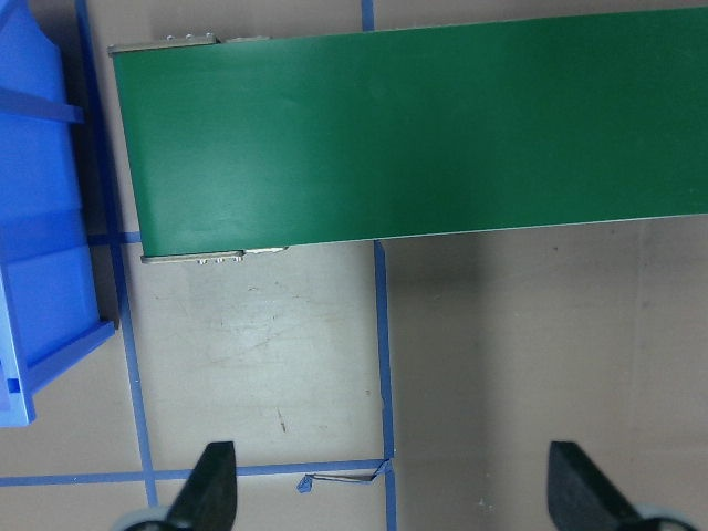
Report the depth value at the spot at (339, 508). 51.4 cm.
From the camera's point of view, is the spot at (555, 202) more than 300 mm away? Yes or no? Yes.
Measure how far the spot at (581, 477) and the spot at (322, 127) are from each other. 31.1 cm.
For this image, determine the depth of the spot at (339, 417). 49.7 cm.
